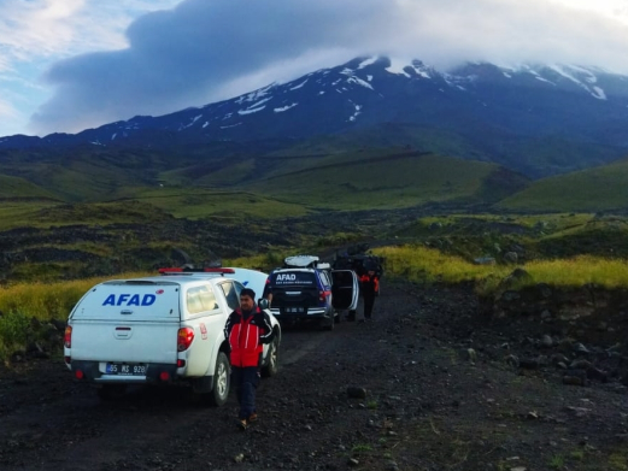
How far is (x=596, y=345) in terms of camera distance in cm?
1765

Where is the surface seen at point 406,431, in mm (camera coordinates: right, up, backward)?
(1218, -2580, -10160)

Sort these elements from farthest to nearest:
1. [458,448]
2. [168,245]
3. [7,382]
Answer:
[168,245]
[7,382]
[458,448]

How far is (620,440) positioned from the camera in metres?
9.50

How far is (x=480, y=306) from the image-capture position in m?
22.9

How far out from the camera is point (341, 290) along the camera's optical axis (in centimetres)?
2390

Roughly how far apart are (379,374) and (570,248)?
3130cm

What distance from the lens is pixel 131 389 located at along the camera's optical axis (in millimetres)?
12933

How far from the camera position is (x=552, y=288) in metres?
20.4

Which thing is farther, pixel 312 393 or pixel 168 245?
pixel 168 245

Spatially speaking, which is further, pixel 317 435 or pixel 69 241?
pixel 69 241

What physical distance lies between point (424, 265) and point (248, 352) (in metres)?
29.3

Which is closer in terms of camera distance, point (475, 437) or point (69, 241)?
point (475, 437)

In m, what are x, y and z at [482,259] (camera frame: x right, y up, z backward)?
(9.14, -1.30, -41.49)

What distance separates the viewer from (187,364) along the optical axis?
10.9 m

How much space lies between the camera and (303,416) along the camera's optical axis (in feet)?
36.7

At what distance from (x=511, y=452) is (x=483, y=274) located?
988 inches

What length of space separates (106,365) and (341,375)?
503 centimetres

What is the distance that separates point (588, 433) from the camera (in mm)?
9913

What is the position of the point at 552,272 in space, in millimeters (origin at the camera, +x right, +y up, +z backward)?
(6852, -1065, -22050)

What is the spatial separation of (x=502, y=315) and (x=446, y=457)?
12886mm

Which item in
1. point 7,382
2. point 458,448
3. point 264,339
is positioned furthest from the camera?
point 7,382

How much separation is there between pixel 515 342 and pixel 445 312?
6.63 meters
